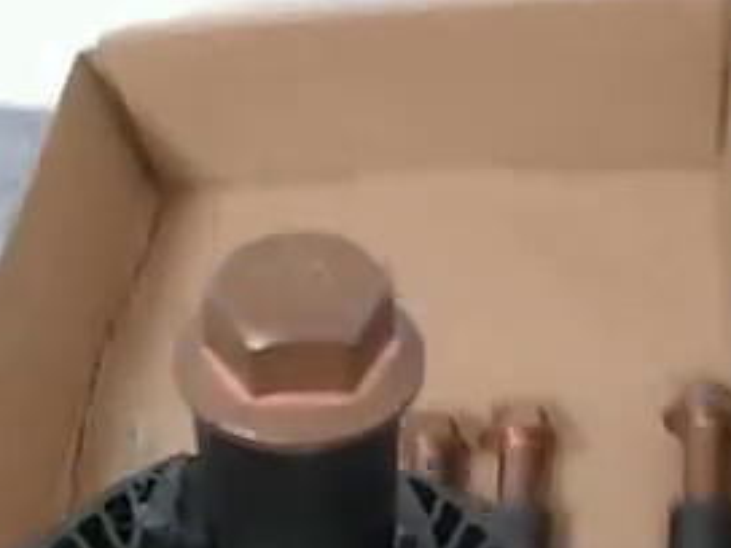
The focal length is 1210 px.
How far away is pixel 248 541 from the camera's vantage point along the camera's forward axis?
0.112 meters

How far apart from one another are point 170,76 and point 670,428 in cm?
17.9

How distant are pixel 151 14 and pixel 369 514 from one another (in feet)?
1.108

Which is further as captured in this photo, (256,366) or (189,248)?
(189,248)

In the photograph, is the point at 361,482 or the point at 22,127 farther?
the point at 22,127

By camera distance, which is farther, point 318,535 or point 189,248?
point 189,248

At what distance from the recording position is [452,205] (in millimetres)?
391

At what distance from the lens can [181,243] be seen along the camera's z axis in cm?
40.0

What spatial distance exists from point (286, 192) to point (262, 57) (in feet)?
0.177

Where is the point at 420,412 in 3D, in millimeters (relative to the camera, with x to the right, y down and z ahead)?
(16, 40, 345)

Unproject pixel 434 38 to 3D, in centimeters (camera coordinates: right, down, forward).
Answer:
(2.0, -6.9, 35.5)

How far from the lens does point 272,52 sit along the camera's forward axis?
1.187 feet

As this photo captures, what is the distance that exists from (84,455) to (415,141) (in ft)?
0.458

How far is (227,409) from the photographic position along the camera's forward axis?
0.341ft

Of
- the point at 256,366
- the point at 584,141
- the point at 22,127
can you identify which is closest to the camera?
the point at 256,366

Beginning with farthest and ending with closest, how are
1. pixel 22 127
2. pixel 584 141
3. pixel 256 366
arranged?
pixel 22 127
pixel 584 141
pixel 256 366

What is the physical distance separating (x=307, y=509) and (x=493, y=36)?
26.4cm

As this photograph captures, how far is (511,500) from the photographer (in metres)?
0.309

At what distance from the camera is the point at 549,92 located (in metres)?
0.365

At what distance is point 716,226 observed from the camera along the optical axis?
1.200ft

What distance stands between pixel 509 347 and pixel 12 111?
231mm

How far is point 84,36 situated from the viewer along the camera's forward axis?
1.431ft

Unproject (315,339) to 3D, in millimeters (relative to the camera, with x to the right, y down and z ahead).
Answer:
(-4, 5, 100)
